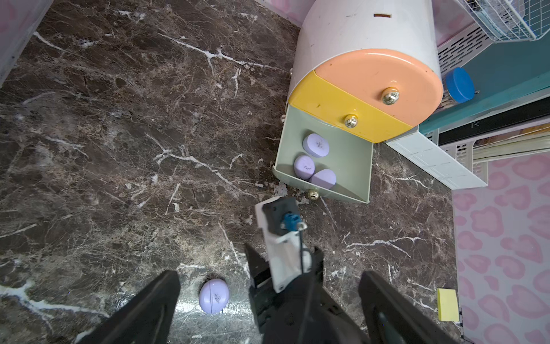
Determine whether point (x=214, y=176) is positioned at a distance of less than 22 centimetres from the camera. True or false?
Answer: False.
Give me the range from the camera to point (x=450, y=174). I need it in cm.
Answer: The camera is 59.1 centimetres from point (x=450, y=174).
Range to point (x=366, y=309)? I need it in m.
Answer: The depth is 0.094 metres.
